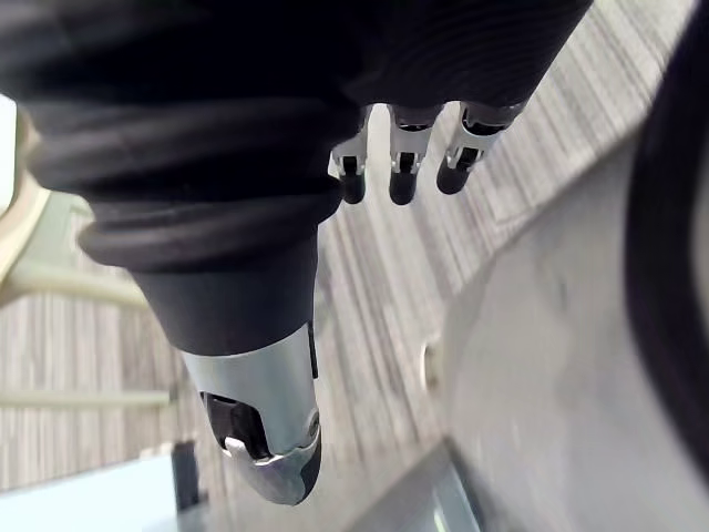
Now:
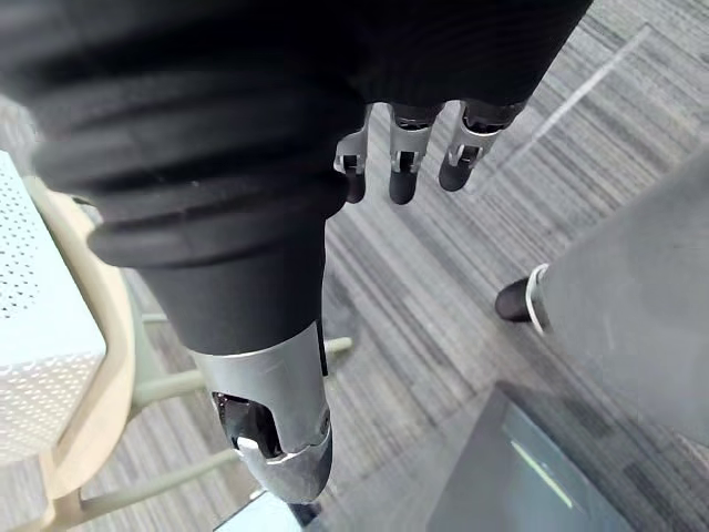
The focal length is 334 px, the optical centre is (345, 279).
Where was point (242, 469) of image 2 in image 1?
[148, 419]
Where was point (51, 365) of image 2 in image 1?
out of view
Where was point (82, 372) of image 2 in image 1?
out of view
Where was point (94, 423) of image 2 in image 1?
out of view
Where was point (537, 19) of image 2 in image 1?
on the gripper
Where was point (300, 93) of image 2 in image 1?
on the gripper
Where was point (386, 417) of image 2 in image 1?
hidden
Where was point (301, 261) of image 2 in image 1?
on the gripper
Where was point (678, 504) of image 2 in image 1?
out of view
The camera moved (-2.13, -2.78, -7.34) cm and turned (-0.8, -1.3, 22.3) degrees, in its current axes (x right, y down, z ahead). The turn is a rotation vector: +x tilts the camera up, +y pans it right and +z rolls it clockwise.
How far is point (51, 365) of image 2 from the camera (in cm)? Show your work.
Same point in image 1: out of view, so can't triangulate
Estimated depth ~ 33.9 cm
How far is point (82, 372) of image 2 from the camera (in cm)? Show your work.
Same point in image 1: out of view, so can't triangulate
Estimated depth ~ 36.5 cm
